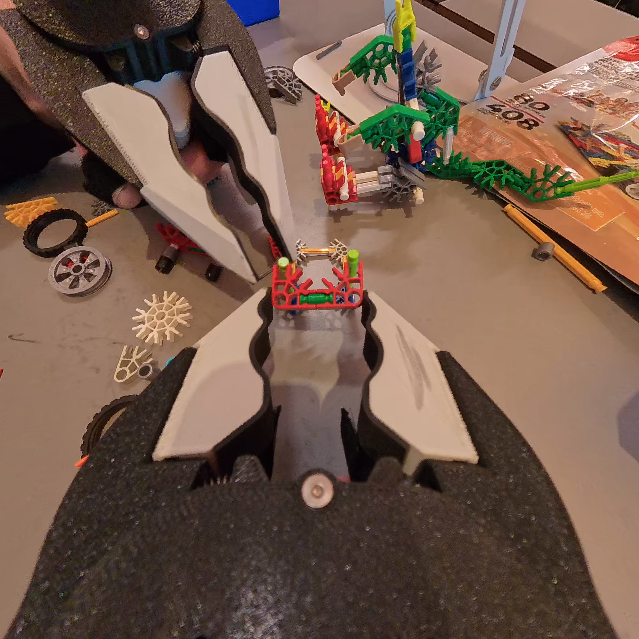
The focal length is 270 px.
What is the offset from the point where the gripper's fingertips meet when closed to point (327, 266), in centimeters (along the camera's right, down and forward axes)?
(0.6, -2.4, 4.5)

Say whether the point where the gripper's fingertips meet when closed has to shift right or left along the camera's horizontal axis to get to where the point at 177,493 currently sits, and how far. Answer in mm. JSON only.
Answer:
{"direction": "left", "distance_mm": 29}

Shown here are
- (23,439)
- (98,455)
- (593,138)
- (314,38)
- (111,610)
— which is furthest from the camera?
(314,38)

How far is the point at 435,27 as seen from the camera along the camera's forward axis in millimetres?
327

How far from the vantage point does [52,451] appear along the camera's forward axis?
0.502 feet

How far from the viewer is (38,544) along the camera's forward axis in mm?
136

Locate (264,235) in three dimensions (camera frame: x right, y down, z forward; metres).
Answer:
(-0.044, -0.066, 0.211)

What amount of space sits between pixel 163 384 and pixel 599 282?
0.255 meters

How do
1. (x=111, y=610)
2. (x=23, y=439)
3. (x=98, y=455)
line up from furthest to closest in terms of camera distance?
(x=23, y=439)
(x=98, y=455)
(x=111, y=610)

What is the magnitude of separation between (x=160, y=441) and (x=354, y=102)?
0.328 metres

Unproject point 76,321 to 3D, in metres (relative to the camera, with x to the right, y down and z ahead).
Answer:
(-0.169, 0.001, 0.186)

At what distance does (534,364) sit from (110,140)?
24.7cm

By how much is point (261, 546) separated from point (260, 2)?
1.698 feet

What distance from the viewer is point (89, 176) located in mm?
144

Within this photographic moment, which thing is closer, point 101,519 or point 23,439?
point 101,519

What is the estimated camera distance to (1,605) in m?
0.126

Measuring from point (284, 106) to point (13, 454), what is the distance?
34.9 cm

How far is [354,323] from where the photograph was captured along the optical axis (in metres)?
0.179

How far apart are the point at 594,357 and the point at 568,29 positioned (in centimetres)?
41.5

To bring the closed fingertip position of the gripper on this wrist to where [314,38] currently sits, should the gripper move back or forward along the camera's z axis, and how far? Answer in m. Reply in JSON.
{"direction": "forward", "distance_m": 0.175}

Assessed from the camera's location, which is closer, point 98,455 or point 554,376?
point 98,455

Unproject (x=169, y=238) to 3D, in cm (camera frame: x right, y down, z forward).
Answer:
(-10.9, -5.9, 19.4)

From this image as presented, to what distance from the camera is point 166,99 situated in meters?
0.141

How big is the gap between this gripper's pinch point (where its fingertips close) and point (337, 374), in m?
0.052

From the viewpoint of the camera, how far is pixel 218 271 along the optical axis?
7.54 inches

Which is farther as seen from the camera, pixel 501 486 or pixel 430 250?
pixel 430 250

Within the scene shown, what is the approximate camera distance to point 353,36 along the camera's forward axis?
1.047 ft
